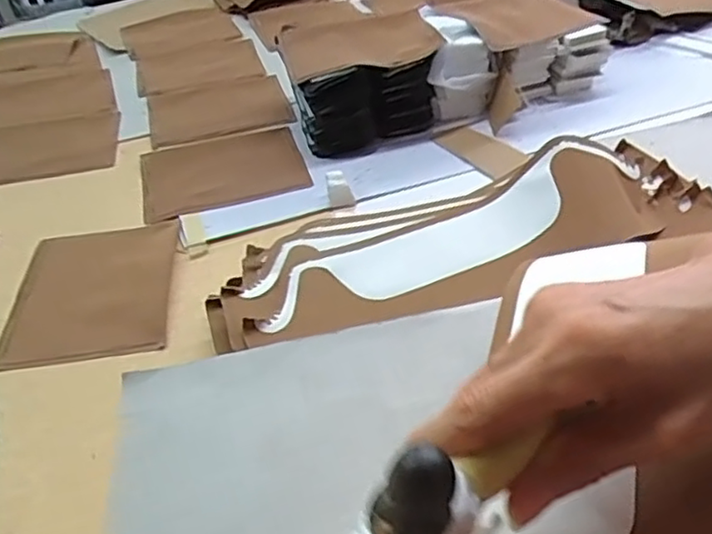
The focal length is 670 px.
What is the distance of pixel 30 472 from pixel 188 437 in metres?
0.224

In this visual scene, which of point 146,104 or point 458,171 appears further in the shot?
point 146,104

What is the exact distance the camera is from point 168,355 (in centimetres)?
54.6

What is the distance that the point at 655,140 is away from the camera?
75.2cm

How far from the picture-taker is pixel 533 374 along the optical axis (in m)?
0.212

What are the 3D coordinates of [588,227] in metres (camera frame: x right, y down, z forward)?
(0.204, -0.035, 0.585)

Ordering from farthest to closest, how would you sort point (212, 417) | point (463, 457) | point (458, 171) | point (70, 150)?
point (70, 150) → point (458, 171) → point (212, 417) → point (463, 457)

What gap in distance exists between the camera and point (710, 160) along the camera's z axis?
0.733 metres

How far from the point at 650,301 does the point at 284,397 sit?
18.2 cm

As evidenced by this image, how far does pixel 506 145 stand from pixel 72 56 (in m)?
0.754

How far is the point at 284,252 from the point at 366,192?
6.58 inches

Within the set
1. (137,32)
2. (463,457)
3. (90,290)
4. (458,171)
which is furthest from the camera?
(137,32)

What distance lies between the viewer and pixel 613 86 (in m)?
0.852

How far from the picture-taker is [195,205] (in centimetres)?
72.2

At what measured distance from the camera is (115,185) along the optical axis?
0.769m

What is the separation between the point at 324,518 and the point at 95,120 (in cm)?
76.7

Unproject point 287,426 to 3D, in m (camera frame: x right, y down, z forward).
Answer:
(-0.033, 0.076, 0.318)

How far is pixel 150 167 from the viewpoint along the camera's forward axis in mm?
798

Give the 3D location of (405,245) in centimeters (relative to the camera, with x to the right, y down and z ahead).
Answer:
(4.4, -1.9, 59.7)

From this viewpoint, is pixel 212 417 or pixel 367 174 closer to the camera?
pixel 212 417

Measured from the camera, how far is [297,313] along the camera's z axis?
0.525 m

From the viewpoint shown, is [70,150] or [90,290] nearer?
[90,290]

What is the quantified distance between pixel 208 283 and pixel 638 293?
44.7 cm
